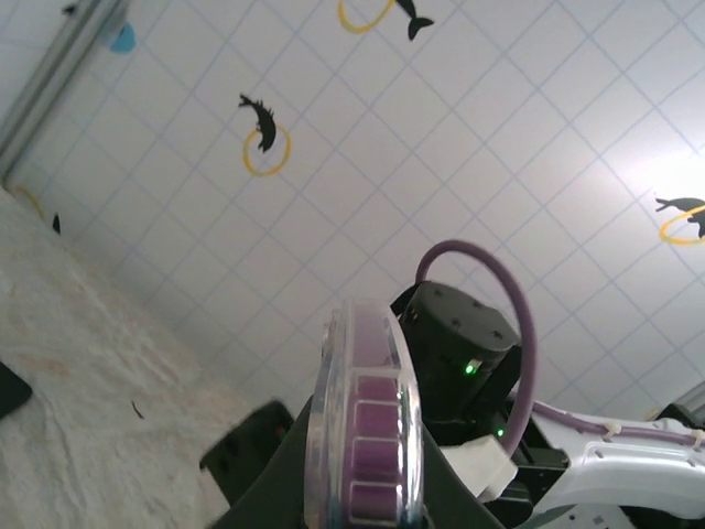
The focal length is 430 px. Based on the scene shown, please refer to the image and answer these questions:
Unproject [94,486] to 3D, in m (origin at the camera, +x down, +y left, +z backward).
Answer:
(0.213, 0.249, -0.414)

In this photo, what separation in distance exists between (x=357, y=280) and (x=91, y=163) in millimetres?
448

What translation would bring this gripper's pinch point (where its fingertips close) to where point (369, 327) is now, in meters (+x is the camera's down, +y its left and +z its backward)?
(-0.020, -0.002, 0.005)

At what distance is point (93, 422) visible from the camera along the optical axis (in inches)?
18.04

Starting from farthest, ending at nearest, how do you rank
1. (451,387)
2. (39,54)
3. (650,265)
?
(650,265)
(39,54)
(451,387)

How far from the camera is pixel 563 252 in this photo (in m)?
0.64

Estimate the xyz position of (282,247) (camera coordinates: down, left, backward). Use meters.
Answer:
(-0.030, 0.107, -0.672)

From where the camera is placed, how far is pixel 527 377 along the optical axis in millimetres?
209

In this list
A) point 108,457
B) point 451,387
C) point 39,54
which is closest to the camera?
point 451,387

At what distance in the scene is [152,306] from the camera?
715 mm

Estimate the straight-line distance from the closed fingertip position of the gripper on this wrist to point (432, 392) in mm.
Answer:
125

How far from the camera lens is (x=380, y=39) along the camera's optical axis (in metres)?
0.58

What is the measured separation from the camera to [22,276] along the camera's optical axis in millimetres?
527

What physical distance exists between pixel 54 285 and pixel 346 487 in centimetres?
62.2

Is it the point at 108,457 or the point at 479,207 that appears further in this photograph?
the point at 479,207

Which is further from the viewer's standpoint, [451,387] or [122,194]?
[122,194]

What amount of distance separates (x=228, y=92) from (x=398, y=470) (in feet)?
2.12

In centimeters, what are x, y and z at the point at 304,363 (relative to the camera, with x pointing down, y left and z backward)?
(16.1, 7.8, -72.1)

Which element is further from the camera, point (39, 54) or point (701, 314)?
point (701, 314)

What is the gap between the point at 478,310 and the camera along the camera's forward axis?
236 millimetres

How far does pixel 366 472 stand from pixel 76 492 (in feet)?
1.51

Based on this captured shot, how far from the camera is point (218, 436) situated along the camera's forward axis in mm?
573

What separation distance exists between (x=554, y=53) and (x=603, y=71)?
0.07 meters

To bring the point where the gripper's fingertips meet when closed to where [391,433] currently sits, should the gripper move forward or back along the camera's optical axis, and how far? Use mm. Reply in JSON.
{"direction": "back", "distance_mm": 28}

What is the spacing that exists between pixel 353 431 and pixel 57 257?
66.5cm

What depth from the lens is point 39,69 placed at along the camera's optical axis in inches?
23.56

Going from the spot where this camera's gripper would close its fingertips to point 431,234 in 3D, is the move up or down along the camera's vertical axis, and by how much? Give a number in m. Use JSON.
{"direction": "up", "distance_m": 0.082}
